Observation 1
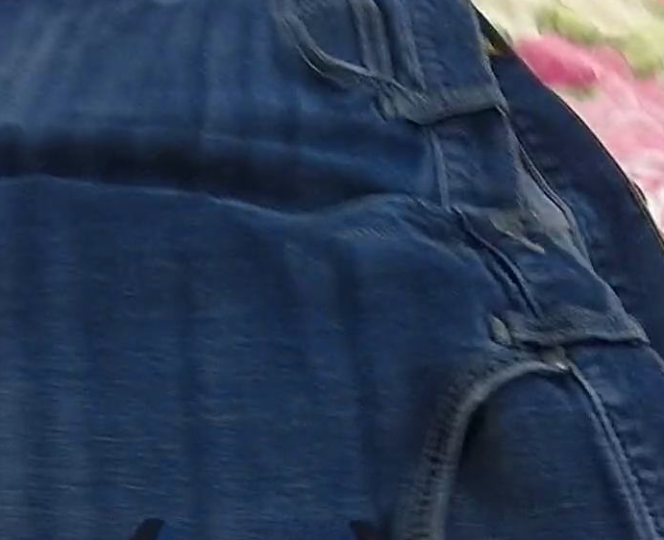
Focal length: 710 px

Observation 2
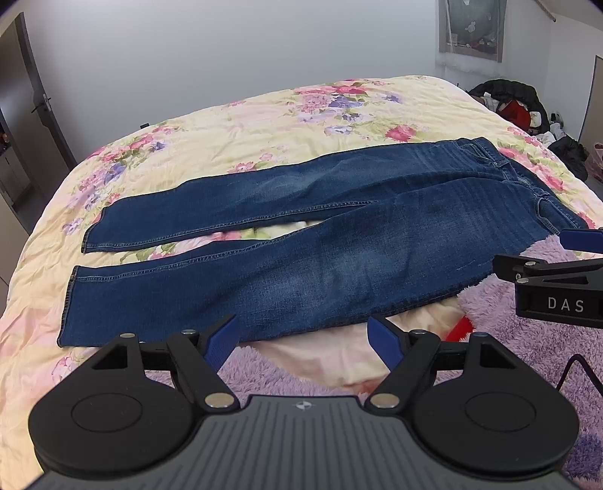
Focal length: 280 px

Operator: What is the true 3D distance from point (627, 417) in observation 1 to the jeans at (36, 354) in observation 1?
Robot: I'd say 200 mm.
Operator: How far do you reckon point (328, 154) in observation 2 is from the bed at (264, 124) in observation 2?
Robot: About 299 mm apart.
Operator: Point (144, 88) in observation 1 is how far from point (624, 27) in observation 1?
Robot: Roughly 302 mm.
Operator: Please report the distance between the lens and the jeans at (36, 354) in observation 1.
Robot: It's about 223 mm away.
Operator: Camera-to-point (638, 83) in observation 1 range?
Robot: That's 399 mm.
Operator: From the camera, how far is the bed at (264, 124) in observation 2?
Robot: The depth is 791 mm.
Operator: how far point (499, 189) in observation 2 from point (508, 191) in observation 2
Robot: They're about 24 mm apart.
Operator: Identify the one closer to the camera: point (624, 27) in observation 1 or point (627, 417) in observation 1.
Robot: Point (627, 417) in observation 1.
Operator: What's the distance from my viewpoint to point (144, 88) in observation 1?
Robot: About 329 mm from the camera.
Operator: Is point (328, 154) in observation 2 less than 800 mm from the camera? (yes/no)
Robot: yes
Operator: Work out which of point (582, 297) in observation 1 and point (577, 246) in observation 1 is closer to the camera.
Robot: Should be point (582, 297) in observation 1.
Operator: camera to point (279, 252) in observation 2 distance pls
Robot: Maybe 416 mm.
